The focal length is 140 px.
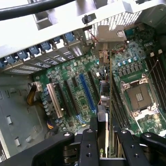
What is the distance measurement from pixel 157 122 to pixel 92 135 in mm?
288

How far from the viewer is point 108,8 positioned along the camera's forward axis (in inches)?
7.12

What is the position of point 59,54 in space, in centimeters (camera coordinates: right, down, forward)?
(-4.3, -5.4, 26.2)

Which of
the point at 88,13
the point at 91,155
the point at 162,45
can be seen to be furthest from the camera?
the point at 162,45

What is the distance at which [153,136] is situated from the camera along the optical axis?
9.6 centimetres

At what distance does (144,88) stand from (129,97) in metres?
0.043

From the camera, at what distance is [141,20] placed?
27.1 cm

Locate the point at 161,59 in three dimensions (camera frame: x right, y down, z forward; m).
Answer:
(0.192, -0.057, 0.316)

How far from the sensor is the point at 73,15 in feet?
1.159

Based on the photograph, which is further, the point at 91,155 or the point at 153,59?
the point at 153,59

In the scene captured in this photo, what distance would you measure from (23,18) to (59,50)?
0.210 meters

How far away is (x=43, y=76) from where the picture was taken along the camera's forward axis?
348 mm

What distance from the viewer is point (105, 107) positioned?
0.505 feet

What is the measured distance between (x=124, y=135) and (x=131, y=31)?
285 millimetres

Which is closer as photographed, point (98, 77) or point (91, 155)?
point (91, 155)

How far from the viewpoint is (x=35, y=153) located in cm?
8.0

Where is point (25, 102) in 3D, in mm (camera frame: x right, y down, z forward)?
(-120, 41, 292)

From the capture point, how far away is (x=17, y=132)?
0.775 feet

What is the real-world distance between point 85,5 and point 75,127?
1.018 ft

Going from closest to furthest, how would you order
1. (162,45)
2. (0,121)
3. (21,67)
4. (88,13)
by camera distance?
1. (88,13)
2. (0,121)
3. (21,67)
4. (162,45)

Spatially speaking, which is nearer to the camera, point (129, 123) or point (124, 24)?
point (124, 24)

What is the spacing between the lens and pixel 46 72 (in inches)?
13.69

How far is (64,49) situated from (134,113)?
218 millimetres
